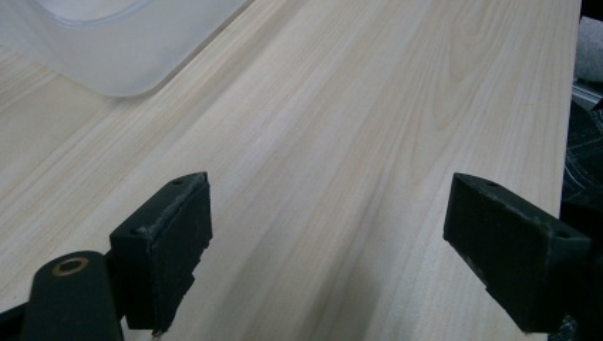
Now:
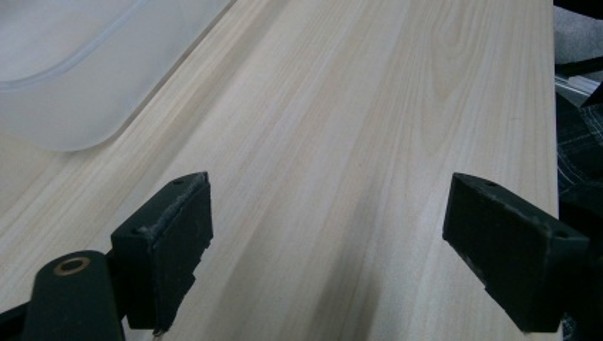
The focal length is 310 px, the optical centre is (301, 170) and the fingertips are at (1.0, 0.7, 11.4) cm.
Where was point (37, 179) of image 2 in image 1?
[90, 118]
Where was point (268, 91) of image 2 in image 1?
[292, 63]
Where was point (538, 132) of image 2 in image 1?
[548, 119]
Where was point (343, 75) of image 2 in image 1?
[363, 55]
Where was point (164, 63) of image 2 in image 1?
[203, 30]
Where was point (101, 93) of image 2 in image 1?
[150, 44]
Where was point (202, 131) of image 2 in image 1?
[231, 92]
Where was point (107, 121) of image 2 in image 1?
[151, 72]
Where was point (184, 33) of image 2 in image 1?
[222, 6]
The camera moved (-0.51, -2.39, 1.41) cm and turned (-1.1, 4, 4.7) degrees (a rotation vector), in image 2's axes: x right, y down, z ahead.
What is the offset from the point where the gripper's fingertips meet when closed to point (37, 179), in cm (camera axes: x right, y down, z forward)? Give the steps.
Match in image 1: (90, 118)
Lens distortion: small
With the camera's turn undone = (90, 118) rotated by (1.1, -4, -4.7) degrees = (52, 128)
Shift in y = 128 - 179 = -51 px
Pixels from centre = 128 - 170 = -42 px
Depth = (focal length * move down - pixels from centre * move ahead) / shift = (310 * (-2.39) - (-42) * 1.41) / (-51) = (-740.9 - (-59.22)) / (-51) = -681.68 / (-51) = 13.4 cm
Right of the camera ~ -11.6 cm
Down from the camera ~ 0.4 cm
Offset = (right, down, depth) - fingertips = (-11.6, 0.4, 13.4) - (1.0, 0.7, 11.4) = (-12.6, -0.3, 2.0) cm
If I closed now, would that point be between the fingertips? no
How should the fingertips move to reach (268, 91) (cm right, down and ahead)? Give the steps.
Match in image 1: (292, 63)
Lens distortion: small
With the camera's turn undone = (292, 63) rotated by (1.1, -4, -4.7) degrees = (261, 58)
Shift in y = 58 - 91 = -33 px
Pixels from centre = 58 - 170 = -112 px
Depth = (focal length * move down - pixels from centre * move ahead) / shift = (310 * (-2.39) - (-112) * 1.41) / (-33) = (-740.9 - (-157.92)) / (-33) = -582.98 / (-33) = 17.7 cm
Right of the camera = (x - centre x) * depth / focal length = (268 - 301) * 17.7 / 310 = -1.9 cm
Down from the camera = (y - centre y) * depth / focal length = (91 - 170) * 17.7 / 310 = -4.5 cm
Offset = (right, down, depth) - fingertips = (-1.9, -4.5, 17.7) - (1.0, 0.7, 11.4) = (-2.9, -5.2, 6.3) cm
If I closed now, would that point be between the fingertips? no
